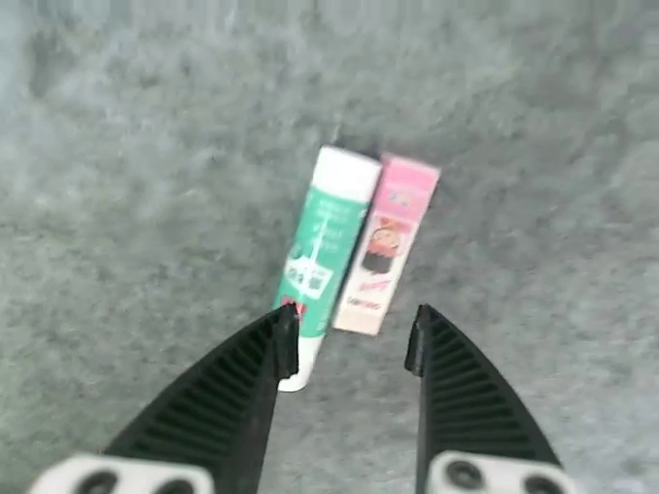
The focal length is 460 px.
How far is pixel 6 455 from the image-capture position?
178mm

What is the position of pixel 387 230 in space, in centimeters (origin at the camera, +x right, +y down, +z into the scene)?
(1.6, -0.6, 15.0)

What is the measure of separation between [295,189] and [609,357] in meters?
0.143

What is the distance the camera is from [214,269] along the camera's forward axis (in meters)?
0.163

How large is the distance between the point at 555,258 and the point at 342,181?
8.9 centimetres

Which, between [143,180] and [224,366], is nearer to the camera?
[224,366]

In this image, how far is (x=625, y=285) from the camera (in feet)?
0.586

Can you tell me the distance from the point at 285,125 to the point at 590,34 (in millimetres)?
102

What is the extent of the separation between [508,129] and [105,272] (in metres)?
0.145

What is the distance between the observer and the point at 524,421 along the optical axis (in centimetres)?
8.8

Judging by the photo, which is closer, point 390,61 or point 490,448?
point 490,448

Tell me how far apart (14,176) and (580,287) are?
201mm

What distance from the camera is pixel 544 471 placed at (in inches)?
2.86

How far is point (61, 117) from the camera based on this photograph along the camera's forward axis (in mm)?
144

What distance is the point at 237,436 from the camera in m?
0.087

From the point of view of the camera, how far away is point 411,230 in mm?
151

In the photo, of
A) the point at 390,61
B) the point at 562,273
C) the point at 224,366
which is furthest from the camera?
the point at 562,273

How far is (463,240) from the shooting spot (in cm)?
16.8

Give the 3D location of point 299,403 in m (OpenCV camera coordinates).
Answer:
(-0.016, 0.061, 0.183)

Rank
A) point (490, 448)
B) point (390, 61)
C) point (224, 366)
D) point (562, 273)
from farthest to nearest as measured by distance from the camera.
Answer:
point (562, 273)
point (390, 61)
point (224, 366)
point (490, 448)

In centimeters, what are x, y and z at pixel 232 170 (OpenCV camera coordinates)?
(-3.5, -2.5, 15.3)

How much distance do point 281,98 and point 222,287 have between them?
0.224 ft

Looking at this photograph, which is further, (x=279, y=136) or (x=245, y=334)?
(x=279, y=136)
